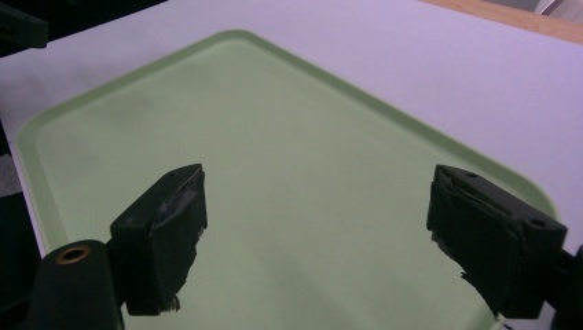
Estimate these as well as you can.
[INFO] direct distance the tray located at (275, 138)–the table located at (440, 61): 20.0cm
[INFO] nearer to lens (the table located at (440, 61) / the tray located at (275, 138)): The tray
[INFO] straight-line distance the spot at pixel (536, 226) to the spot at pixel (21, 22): 31.2cm
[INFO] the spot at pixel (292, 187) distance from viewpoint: 22.7cm
